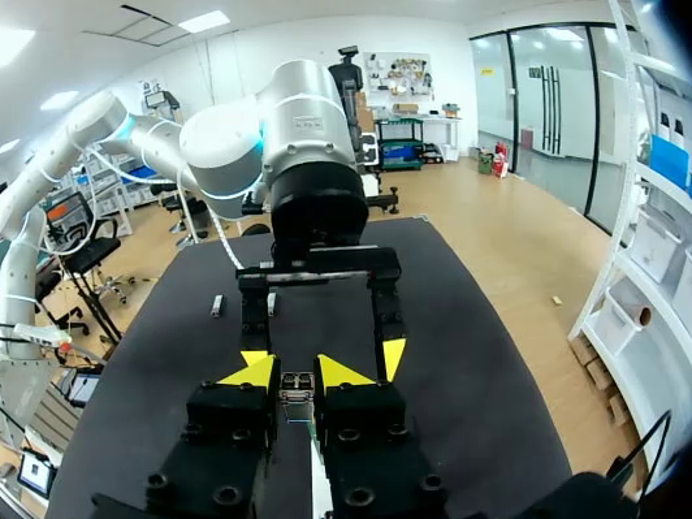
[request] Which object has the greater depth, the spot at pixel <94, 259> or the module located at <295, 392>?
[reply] It's the spot at pixel <94, 259>.
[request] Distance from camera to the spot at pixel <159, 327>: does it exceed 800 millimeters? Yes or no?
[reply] No
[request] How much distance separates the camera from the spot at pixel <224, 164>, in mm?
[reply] 262 millimeters.
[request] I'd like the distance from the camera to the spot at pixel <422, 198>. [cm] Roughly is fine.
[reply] Close to 277 centimeters.
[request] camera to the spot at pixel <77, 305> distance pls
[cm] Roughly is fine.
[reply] 159 centimeters from the camera.
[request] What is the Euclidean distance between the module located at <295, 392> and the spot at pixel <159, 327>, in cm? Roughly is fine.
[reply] Around 46 centimeters, point to point.
